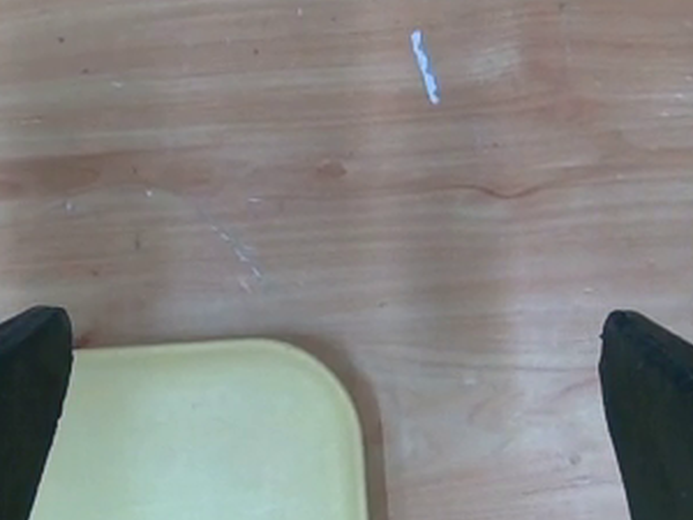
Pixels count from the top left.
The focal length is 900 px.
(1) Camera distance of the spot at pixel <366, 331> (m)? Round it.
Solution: 0.30
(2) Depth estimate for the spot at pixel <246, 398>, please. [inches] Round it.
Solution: 12
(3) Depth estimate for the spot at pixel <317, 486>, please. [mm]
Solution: 299
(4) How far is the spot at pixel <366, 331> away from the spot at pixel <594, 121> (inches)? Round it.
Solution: 4
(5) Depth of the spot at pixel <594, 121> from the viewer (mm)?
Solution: 298
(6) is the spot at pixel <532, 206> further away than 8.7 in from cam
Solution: Yes.
